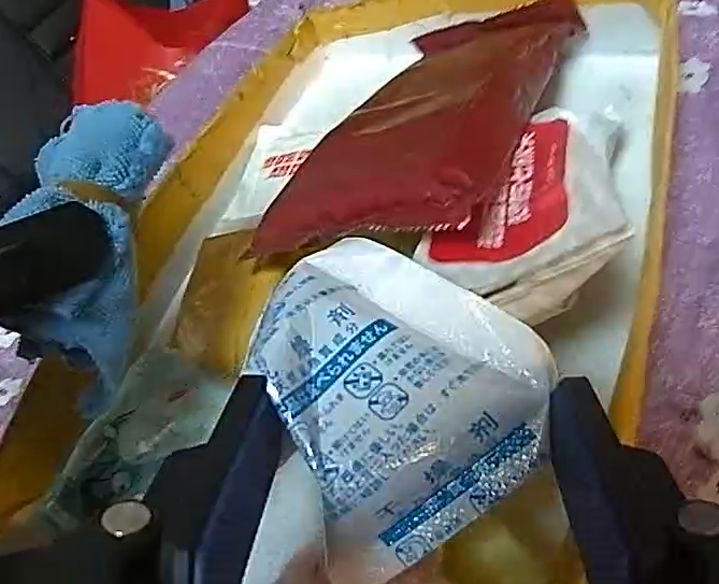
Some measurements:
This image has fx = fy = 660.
- distance from camera to the spot at pixel 14,451 (centimetres): 21.3
- the spot at pixel 364,471 depth (from camera) (centimetres): 12.3
- range to the spot at pixel 397,189 (centimetres): 17.9
- the spot at pixel 14,451–the spot at pixel 397,189 distance (centimetres): 16.4
- the spot at pixel 507,226-to-spot at pixel 81,47 depth gap (centimetres): 66.0
- spatial distance the spot at pixel 58,159 to the spot at pixel 223,48 (centimetres): 23.7
- the spot at pixel 223,48 vs the spot at pixel 58,159 nearer camera: spot at pixel 58,159
